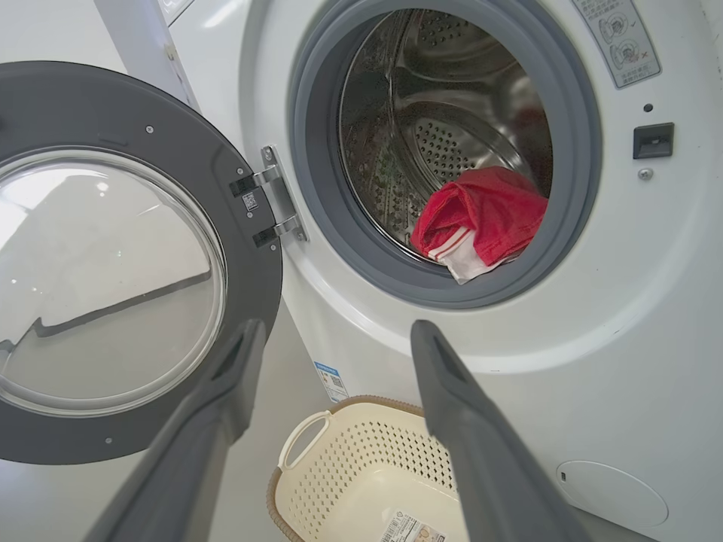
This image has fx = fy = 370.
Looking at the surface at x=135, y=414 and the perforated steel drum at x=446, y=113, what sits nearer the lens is the surface at x=135, y=414.
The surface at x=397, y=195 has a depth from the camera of 0.661 m.
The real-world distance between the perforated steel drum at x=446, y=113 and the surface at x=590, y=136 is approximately 0.379 m.
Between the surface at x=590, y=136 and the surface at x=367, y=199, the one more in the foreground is the surface at x=590, y=136.
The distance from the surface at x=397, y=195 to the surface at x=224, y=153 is 0.325 m.
